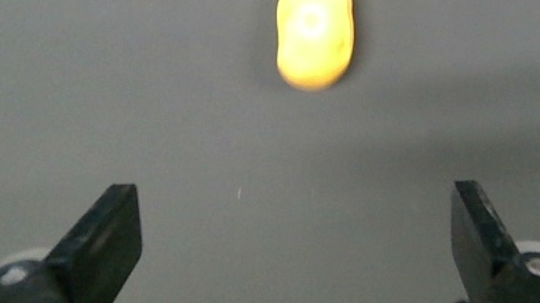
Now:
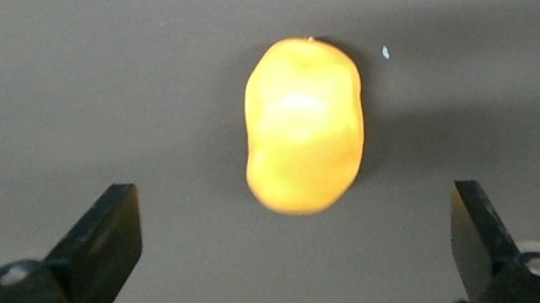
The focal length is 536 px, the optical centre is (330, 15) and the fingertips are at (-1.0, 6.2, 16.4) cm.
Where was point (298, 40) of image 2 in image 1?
out of view
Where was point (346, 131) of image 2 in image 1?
[342, 29]
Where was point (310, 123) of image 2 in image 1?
[319, 23]
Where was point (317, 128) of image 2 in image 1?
[324, 26]
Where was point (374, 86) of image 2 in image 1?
[362, 10]
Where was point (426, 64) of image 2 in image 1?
out of view
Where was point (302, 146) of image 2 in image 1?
[313, 38]
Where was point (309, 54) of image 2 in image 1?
out of view
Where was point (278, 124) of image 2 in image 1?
[298, 24]
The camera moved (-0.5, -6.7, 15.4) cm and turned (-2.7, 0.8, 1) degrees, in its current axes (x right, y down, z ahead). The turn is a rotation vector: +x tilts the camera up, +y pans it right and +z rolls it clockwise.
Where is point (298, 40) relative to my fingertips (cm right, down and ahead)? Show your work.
Same point in image 1: out of view, so can't triangulate
Depth ≈ 28.1 cm
Right of the camera = (x - centre x) · depth / focal length = (298 - 330) · 28.1 / 536 = -1.7 cm
Down from the camera = (y - centre y) · depth / focal length = (40 - 15) · 28.1 / 536 = 1.3 cm
Offset = (right, down, depth) - fingertips = (-1.7, 1.3, 28.1) - (-1.0, 6.2, 16.4) = (-0.7, -4.9, 11.7) cm
Would the fingertips close on that exact spot? no
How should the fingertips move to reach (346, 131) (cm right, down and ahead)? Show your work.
Same point in image 1: (342, 29)
Lens distortion: small
Corrected for the turn = (342, 29) rotated by (2.7, -0.8, -1) degrees = (335, 4)
Disparity in y = 4 - 131 = -127 px
Pixels from centre = 4 - 15 = -11 px
Depth = (focal length · move down - pixels from centre · move ahead) / disparity = (536 · (-6.7) - (-11) · 15.4) / (-127) = (-3591.2 - (-169.4)) / (-127) = -3421.8 / (-127) = 26.9 cm
Right of the camera = (x - centre x) · depth / focal length = (346 - 330) · 26.9 / 536 = 0.8 cm
Down from the camera = (y - centre y) · depth / focal length = (131 - 15) · 26.9 / 536 = 5.8 cm
Offset = (right, down, depth) - fingertips = (0.8, 5.8, 26.9) - (-1.0, 6.2, 16.4) = (1.8, -0.4, 10.5) cm
Would the fingertips close on that exact spot? no
